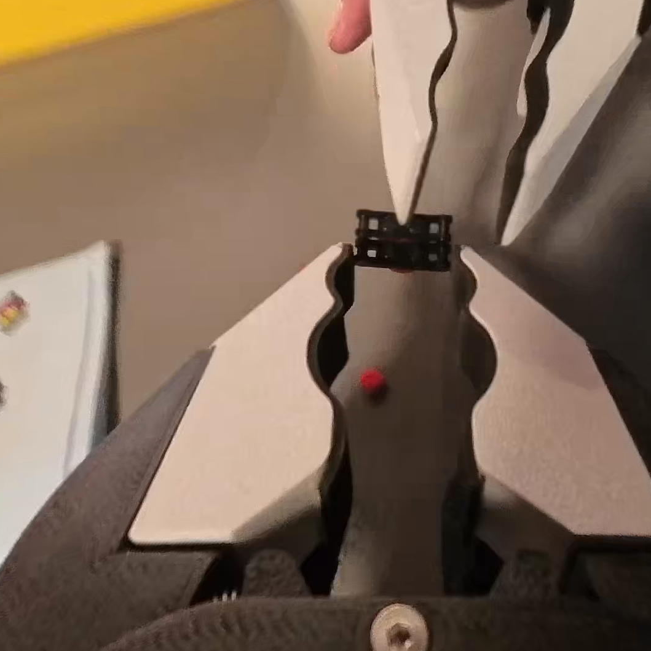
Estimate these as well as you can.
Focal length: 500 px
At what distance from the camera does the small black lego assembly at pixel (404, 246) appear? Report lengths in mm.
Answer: about 145 mm
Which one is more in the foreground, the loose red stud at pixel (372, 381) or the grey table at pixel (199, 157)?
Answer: the loose red stud
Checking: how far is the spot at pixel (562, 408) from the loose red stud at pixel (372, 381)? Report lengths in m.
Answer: about 0.101 m
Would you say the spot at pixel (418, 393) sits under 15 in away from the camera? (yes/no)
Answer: yes
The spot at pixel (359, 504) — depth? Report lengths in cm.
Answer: about 16.0 cm
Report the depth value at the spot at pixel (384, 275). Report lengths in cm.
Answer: about 20.3 cm
